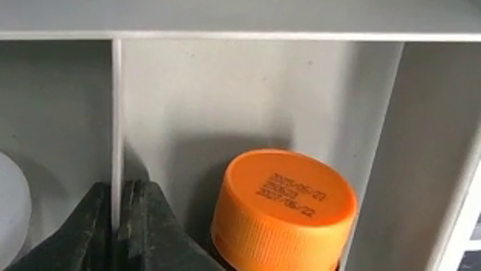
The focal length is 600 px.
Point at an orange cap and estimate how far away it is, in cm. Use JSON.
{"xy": [285, 207], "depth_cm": 13.0}
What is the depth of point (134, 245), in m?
0.10
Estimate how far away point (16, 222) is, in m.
0.12
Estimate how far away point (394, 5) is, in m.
0.11
